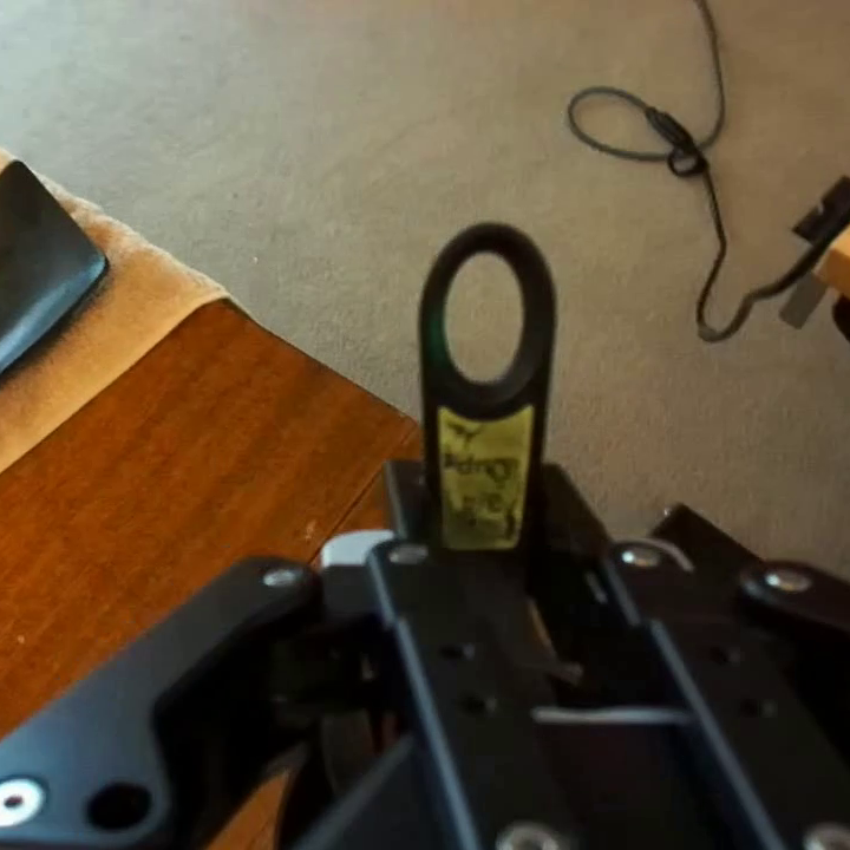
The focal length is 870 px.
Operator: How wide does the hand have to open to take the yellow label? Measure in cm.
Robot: 1.5 cm
